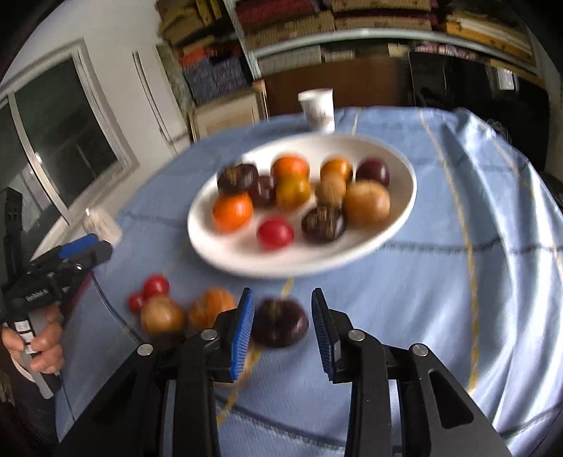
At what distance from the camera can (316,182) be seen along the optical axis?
0.267m

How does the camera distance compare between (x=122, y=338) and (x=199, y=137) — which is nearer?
(x=122, y=338)

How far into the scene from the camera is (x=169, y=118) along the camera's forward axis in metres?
1.259

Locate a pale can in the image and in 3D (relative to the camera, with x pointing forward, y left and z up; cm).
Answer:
(100, 221), at (29.8, 34.2, 3.3)

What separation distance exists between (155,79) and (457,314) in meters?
1.844

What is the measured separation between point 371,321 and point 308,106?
1.315ft

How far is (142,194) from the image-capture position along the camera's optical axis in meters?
0.464

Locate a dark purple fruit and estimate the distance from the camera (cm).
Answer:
(280, 323), 13.7 cm

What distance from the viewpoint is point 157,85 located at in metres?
1.060

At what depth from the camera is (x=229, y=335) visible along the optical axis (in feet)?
0.261

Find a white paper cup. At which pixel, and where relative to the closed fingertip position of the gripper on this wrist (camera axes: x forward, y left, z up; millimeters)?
(318, 109), offset (240, -69, 295)

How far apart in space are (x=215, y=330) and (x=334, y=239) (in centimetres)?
12.5

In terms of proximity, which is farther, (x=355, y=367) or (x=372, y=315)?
(x=372, y=315)

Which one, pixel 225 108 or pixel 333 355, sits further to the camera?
pixel 225 108

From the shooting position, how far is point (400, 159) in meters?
0.207

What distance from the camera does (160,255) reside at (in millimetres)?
265

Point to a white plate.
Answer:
(225, 260)

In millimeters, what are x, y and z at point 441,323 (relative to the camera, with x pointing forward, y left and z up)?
(116, -113, -60)

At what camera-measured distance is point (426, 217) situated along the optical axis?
185 mm

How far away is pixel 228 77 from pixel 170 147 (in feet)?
2.170

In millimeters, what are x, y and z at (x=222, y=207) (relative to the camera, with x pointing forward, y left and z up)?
(212, 62, 32)
